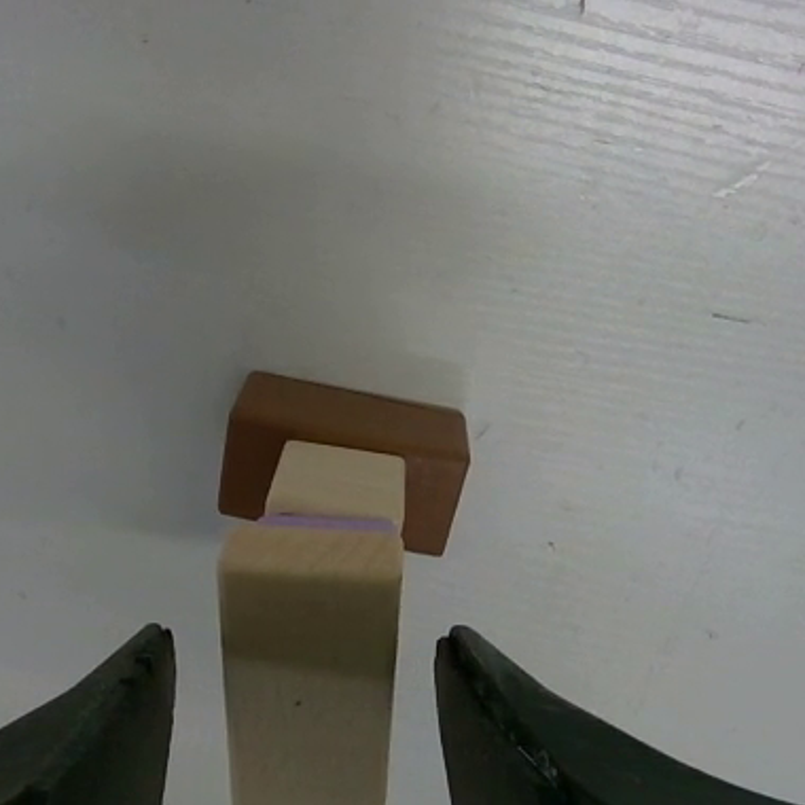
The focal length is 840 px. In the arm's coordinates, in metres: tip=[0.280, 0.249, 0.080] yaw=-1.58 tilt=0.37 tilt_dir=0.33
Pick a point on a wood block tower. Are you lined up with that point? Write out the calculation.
Wood block tower: pixel (306, 575)
Spot straight below the gripper: (304, 640)
Offset right in the image ≈ 0.002 m
Offset up in the image ≈ 0.017 m
Image right, in the arm's axes = (cos(yaw), sin(yaw)) = (cos(-1.58), sin(-1.58)) = (-0.009, -1.000)
Image up, in the arm's axes = (-sin(yaw), cos(yaw)) = (1.000, -0.009)
Move = offset right × image right + offset up × image up = 0.002 × (-0.009, -1.000) + 0.017 × (1.000, -0.009) = (0.017, -0.002) m
Goal = tip + move = (0.280, 0.249) + (0.017, -0.002) = (0.297, 0.247) m
Length of the move = √(0.017² + (-0.002)²) = 0.017 m
Lined up (within 0.02 m)? 0.017 < 0.02, so yes
